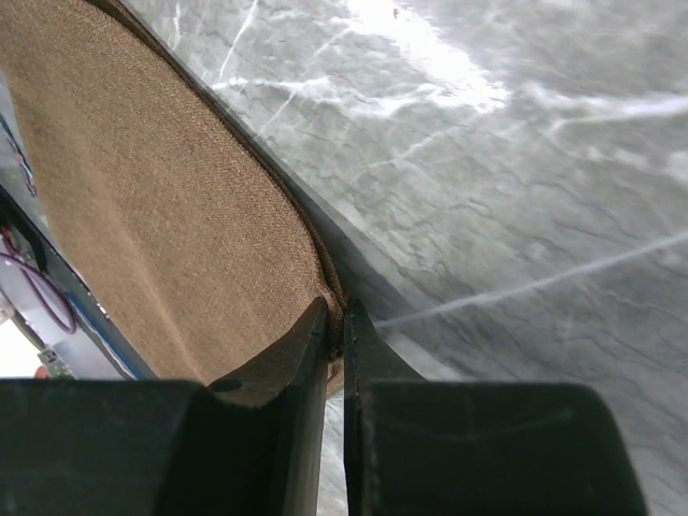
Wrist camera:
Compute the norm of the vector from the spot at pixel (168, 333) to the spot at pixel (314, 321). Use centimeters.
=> 20.7 centimeters
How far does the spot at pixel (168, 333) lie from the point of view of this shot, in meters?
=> 0.286 meters
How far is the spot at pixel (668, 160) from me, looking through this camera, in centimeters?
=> 7.8 centimeters
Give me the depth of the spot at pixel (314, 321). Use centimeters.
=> 11.8 centimeters
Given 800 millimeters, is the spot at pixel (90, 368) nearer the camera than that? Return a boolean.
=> true
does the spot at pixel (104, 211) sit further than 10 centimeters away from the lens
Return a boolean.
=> true
